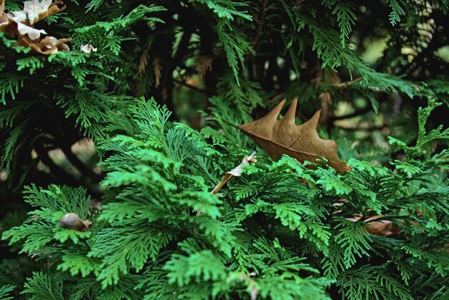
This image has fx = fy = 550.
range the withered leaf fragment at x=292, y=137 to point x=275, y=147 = 3 cm
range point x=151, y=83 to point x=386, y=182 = 28 cm
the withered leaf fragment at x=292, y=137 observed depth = 52 cm
